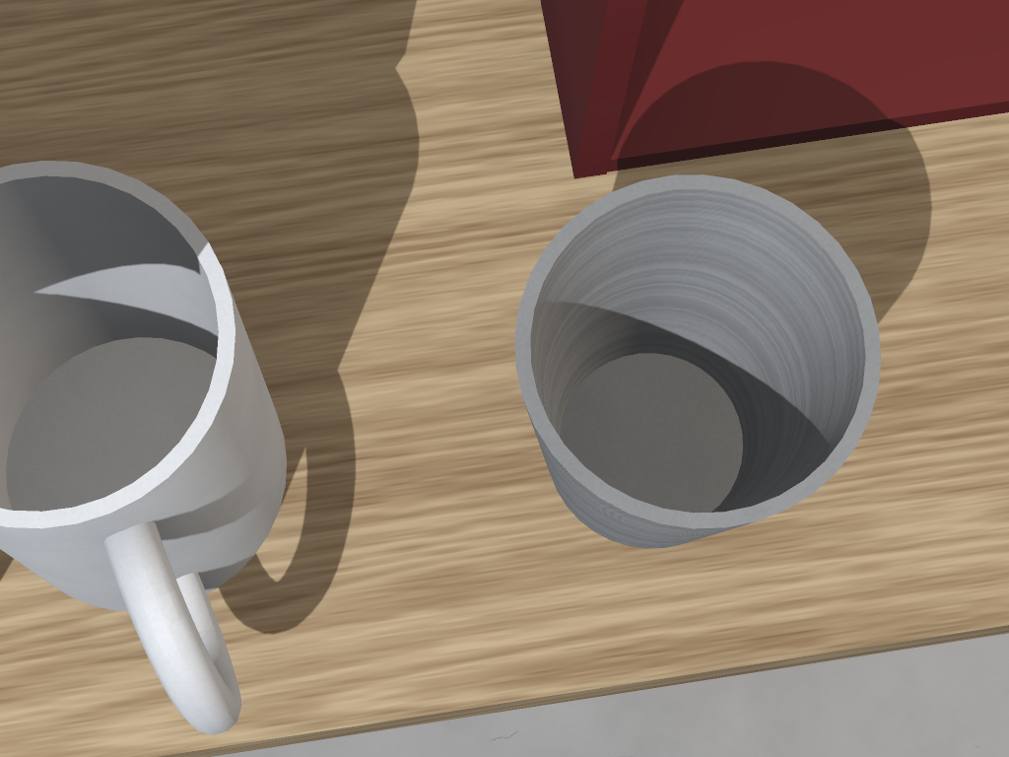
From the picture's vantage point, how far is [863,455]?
17.21 inches

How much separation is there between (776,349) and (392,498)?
9.7 centimetres

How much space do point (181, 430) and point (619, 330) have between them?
105mm

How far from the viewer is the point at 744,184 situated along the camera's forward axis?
1.184 feet

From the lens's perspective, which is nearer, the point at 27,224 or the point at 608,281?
the point at 27,224

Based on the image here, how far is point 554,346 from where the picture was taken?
39.0cm

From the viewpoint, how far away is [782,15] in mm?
457

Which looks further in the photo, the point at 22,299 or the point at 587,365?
the point at 587,365

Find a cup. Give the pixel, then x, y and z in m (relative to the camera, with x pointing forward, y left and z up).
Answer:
(694, 359), at (0.435, -0.045, 0.005)

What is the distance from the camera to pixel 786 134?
44.9 centimetres

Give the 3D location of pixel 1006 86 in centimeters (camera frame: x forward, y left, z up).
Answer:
(45.4, -12.4, 7.2)

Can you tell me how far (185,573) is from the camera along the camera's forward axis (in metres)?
0.392

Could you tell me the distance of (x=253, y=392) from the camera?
0.358 metres

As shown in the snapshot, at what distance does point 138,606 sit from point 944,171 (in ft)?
0.772

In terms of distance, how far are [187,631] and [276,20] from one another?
0.615ft

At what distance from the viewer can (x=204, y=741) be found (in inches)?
16.37

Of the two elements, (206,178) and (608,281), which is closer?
(608,281)

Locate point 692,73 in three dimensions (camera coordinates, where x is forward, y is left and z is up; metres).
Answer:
(0.452, -0.046, 0.075)
